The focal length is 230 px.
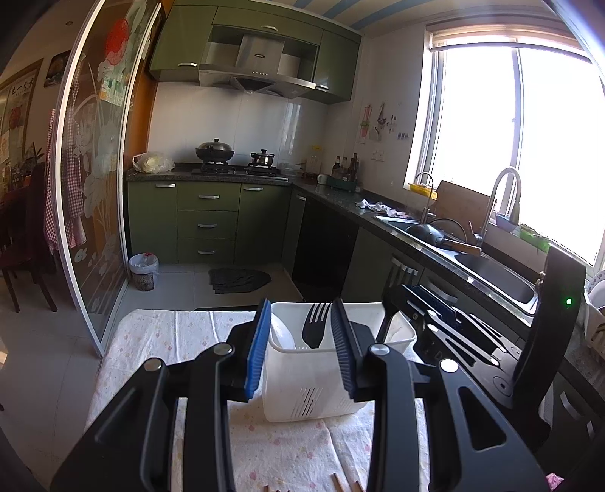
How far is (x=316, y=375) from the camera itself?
0.189 metres

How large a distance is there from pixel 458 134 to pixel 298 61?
1.673m

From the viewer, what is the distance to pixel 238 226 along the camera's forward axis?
1.776 m

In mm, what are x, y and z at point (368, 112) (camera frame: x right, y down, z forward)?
(585, -1166, 1682)

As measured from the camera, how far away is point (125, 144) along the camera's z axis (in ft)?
3.816

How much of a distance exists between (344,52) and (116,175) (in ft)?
7.043

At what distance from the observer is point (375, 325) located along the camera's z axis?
0.245 m

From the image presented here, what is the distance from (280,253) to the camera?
2.039 m

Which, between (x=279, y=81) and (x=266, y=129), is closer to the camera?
(x=279, y=81)

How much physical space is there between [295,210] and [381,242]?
3.080ft

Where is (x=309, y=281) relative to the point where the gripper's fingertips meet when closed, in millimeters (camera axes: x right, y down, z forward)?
(63, 182, 1411)

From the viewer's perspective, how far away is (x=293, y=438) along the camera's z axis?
0.215 m

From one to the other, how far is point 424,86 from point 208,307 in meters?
2.171

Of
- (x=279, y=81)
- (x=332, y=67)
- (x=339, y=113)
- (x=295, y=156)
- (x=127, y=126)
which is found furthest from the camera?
(x=295, y=156)

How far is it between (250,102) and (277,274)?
163.7 centimetres

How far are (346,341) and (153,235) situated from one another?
184.7 centimetres

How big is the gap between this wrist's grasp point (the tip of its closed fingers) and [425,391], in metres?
0.084

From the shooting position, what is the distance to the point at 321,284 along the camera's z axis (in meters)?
1.389

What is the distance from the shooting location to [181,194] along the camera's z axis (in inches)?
58.74

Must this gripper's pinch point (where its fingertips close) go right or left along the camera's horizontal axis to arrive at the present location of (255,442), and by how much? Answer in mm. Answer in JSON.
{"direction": "left", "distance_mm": 53}

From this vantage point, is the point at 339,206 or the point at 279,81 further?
the point at 279,81

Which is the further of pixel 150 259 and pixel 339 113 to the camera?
pixel 339 113

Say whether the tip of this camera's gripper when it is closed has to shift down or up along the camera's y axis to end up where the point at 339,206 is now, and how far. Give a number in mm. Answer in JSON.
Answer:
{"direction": "up", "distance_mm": 251}

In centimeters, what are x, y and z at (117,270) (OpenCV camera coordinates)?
(-126.0, 14.6, 123.3)

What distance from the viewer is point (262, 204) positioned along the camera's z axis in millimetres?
1768

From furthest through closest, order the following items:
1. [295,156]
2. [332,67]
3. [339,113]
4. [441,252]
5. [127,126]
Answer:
[295,156] > [339,113] > [332,67] > [127,126] > [441,252]

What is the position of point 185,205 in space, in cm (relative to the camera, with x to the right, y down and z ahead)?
(-83.8, -31.8, 153.8)
